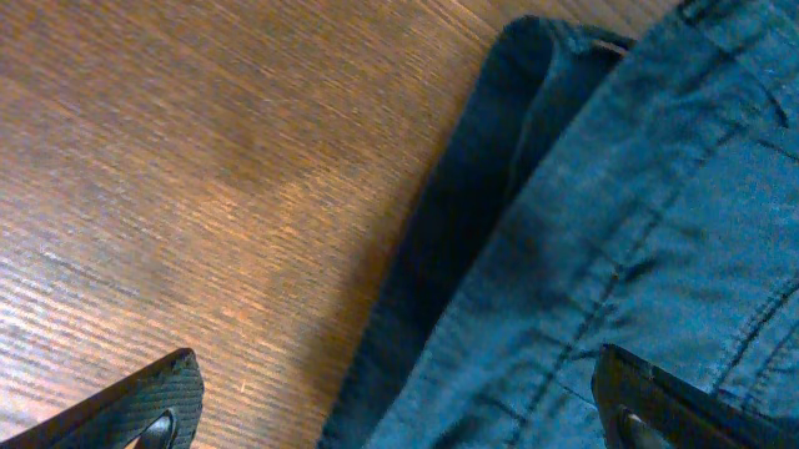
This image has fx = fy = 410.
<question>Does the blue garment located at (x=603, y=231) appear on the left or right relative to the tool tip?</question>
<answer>Right</answer>
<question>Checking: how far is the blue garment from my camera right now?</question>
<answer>0.149 m</answer>
